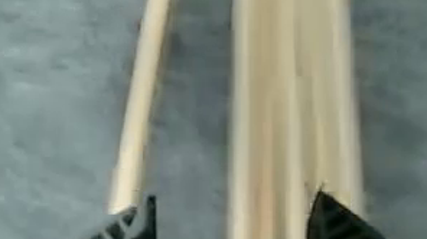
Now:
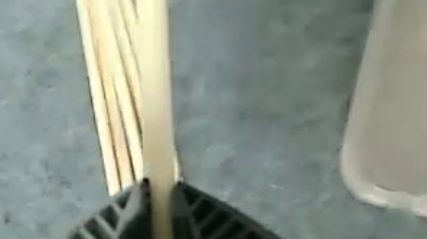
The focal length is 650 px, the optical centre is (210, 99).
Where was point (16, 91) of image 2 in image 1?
[106, 45]
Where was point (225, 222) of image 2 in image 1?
on the gripper
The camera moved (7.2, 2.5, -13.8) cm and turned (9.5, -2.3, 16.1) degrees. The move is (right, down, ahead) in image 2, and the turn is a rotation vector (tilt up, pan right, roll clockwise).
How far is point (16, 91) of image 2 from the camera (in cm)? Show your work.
Match in image 1: (106, 45)
Lens distortion: small
Without the rotation = (106, 45) rotated by (-9.5, 2.3, -16.1) degrees = (136, 179)
Disparity in x = 136 - 16 = 120 px
Pixels from centre = 136 - 210 = -74 px
Depth = (focal length × move right - pixels from centre × move ahead) / disparity = (650 × 7.2 - (-74) × (-13.8)) / 120 = (4680 - 1021.2) / 120 = 3658.8 / 120 = 30.5 cm
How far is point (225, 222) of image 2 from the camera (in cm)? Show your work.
Match in image 1: it moves with the camera, so can't triangulate
Depth by eye ≈ 12.0 cm
